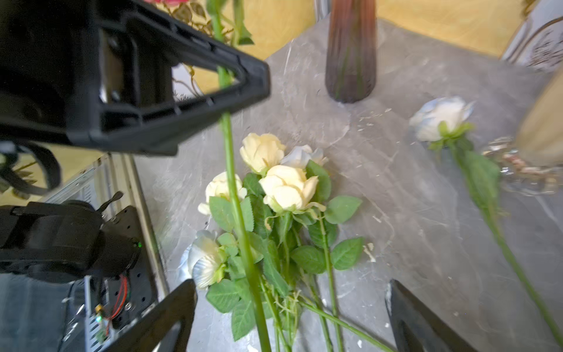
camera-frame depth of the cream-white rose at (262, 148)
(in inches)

Estimated at 11.6 inches.

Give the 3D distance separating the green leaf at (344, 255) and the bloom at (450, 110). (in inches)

9.9 inches or so.

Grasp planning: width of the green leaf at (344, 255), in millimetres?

42 millimetres

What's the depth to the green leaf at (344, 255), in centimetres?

Close to 26.6 centimetres.

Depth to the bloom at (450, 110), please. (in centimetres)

I'd say 29.1 centimetres.

